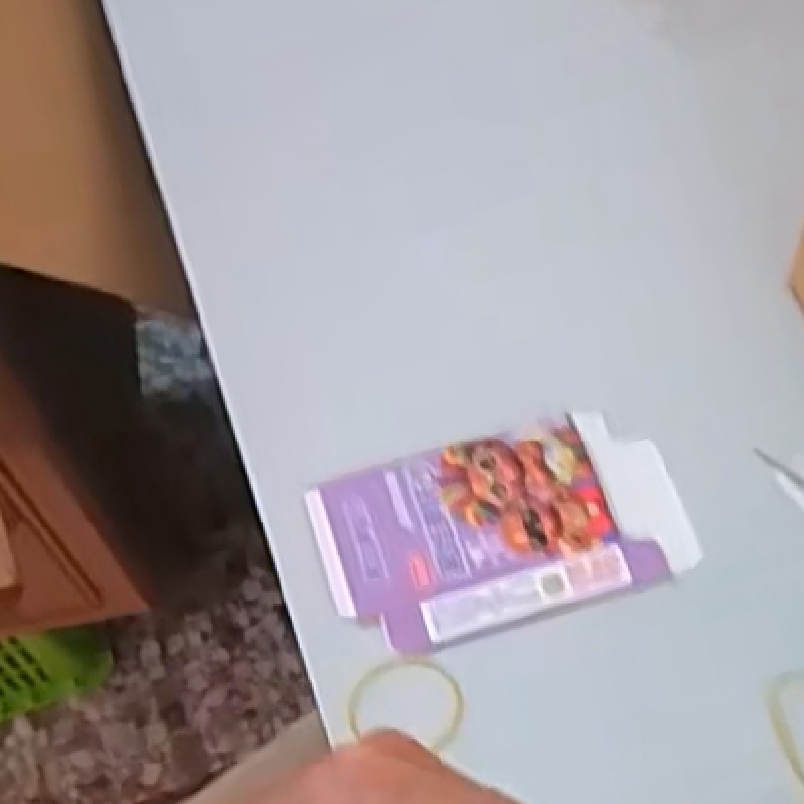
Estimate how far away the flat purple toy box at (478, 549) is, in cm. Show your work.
Edge pixels: (328, 587), (673, 482)
Physical size: about 14.9 cm
Apparent size = sqrt((673 - 328)^2 + (587 - 482)^2) = 361 px
Focal length: about 1240 px
Distance = focal length * physical size / apparent size = 1240 * 14.9 / 361 = 51.2 cm
